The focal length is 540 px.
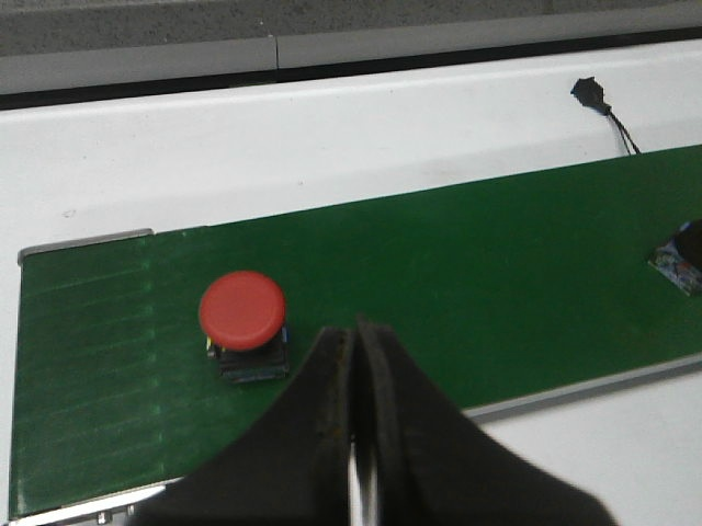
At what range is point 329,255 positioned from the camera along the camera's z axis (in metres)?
0.34

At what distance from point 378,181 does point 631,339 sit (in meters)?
0.22

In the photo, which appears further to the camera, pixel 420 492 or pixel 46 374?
pixel 46 374

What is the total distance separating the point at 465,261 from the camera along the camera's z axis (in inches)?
13.56

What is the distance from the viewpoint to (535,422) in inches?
14.35

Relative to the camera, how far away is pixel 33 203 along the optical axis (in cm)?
42.2

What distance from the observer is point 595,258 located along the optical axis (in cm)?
35.1

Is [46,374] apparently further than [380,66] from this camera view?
No

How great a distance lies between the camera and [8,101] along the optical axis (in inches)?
18.35

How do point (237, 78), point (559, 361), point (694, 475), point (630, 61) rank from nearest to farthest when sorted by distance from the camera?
1. point (559, 361)
2. point (694, 475)
3. point (237, 78)
4. point (630, 61)

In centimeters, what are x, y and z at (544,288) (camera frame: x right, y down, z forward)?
(12.1, 3.1, 33.8)

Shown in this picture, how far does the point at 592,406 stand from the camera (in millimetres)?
372

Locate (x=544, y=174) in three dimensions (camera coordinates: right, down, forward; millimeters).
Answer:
(136, -45, 382)

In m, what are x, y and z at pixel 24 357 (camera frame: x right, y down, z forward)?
(-0.179, 0.065, 0.297)

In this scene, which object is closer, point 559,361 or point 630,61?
point 559,361

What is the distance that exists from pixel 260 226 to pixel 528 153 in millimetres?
261

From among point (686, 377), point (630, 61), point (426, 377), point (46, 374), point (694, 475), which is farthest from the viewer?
point (630, 61)

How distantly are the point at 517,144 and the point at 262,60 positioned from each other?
24.0 centimetres

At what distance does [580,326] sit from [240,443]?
29.9 cm

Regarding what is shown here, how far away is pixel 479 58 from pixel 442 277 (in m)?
0.29

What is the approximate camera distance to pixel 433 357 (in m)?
0.31

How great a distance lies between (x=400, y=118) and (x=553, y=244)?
0.20 meters

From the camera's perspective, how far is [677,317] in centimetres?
33.4
